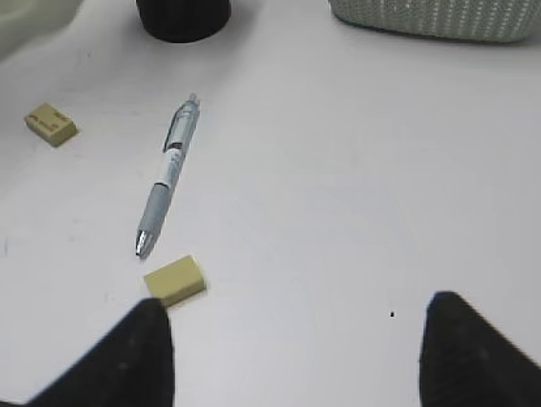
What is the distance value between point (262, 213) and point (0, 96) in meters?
0.23

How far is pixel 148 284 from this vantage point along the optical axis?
0.36 m

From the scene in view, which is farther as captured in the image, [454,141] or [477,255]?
[454,141]

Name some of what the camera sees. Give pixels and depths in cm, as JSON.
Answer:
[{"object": "pen", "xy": [170, 172], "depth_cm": 42.6}]

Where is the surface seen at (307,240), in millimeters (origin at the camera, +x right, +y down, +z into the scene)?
(23, 22, 386)

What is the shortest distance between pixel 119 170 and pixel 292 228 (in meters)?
0.13

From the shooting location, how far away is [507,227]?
1.239 feet

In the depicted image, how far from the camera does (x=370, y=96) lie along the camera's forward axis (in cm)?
45.9

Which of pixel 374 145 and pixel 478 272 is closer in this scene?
pixel 478 272

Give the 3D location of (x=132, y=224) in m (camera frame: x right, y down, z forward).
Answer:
(-0.086, 0.013, 0.405)

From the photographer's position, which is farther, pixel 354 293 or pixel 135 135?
pixel 135 135

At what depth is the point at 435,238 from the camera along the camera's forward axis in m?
0.38

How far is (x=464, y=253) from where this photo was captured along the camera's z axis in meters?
0.37

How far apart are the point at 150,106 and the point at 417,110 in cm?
19.0

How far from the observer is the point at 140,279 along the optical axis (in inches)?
14.95

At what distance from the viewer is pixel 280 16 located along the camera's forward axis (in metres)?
0.52

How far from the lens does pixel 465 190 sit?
398 millimetres

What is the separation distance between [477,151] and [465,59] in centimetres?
9.3
